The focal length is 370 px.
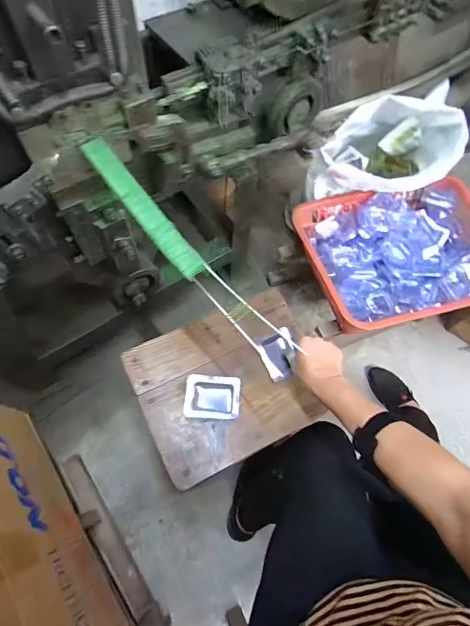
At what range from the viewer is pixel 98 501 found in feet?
3.099

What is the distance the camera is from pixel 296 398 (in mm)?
632

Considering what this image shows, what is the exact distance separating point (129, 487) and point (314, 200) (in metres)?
0.881

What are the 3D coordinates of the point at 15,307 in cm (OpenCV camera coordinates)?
(-56.4, -1.7, 94.8)

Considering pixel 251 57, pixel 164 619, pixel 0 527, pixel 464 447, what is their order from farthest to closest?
pixel 464 447 → pixel 164 619 → pixel 251 57 → pixel 0 527

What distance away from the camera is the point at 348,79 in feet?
5.027

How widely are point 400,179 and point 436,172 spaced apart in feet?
0.335

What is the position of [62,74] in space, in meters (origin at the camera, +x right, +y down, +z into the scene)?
(-0.206, -0.287, 0.437)

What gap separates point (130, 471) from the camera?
3.149ft

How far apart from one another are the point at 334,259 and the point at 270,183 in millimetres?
661

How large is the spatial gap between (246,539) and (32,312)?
79.9cm

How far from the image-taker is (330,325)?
3.208 ft

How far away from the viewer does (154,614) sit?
2.804 ft

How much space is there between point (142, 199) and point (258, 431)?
0.406 metres

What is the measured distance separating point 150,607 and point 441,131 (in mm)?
1409

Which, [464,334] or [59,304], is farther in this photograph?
[464,334]

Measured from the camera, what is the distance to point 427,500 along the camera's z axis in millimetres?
393

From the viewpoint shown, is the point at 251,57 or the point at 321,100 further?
the point at 321,100

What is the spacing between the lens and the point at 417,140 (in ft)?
3.486

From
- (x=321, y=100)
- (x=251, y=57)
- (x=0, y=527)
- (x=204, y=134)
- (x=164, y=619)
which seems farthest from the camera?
(x=321, y=100)

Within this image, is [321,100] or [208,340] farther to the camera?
[321,100]

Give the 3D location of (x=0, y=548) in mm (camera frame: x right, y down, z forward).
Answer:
(-272, 273, 435)

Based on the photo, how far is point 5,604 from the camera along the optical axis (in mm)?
387
